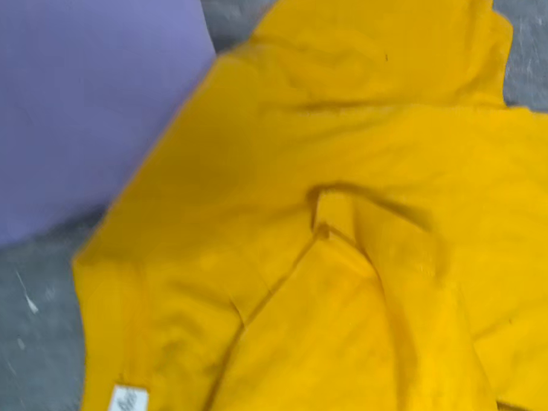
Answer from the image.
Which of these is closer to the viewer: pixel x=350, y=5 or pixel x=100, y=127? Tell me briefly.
Looks like pixel x=100, y=127.
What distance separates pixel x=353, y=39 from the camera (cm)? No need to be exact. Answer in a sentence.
It's about 29 cm away.
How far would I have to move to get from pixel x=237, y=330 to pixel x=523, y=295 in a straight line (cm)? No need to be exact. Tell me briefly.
Close to 20 cm.
